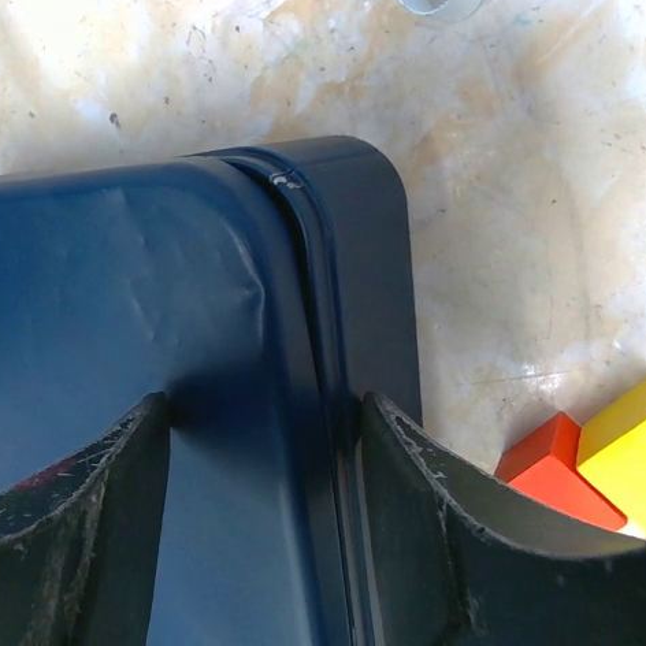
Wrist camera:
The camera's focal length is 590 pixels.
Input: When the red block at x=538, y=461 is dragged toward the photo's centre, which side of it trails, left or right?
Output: right
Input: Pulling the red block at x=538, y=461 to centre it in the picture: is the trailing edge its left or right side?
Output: right
